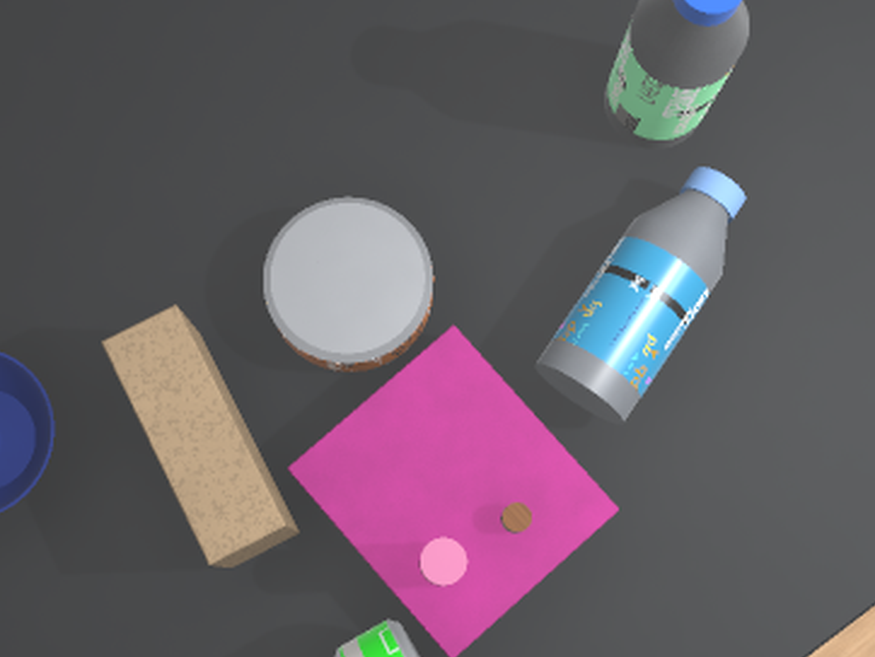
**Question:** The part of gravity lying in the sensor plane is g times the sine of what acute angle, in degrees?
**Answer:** 11 degrees.

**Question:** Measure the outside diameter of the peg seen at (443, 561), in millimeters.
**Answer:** 21 mm.

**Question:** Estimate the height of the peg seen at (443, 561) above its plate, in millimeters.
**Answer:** 48 mm.

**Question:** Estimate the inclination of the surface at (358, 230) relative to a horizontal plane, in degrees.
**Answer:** 0 degrees.

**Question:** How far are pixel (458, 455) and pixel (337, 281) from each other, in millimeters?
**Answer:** 105 mm.

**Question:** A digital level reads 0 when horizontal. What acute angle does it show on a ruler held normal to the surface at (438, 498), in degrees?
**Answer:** 90 degrees.

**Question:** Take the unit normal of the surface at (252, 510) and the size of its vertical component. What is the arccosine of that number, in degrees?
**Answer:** 0 degrees.

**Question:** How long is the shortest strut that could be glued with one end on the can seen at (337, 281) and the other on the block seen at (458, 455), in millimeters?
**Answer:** 9 mm.

